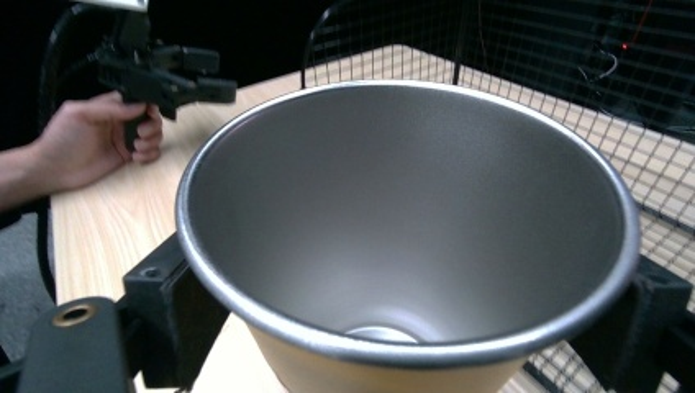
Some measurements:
point (x=149, y=215) z distance from camera: 34.7 cm
true distance point (x=117, y=185) to point (x=82, y=230): 6.8 cm
range to point (x=610, y=154): 38.0 cm
closer to viewer point (x=171, y=212) vs point (x=582, y=377): point (x=582, y=377)
Distance (point (x=610, y=154), point (x=58, y=149)): 57.1 cm
point (x=58, y=149) depth (from camera): 35.1 cm
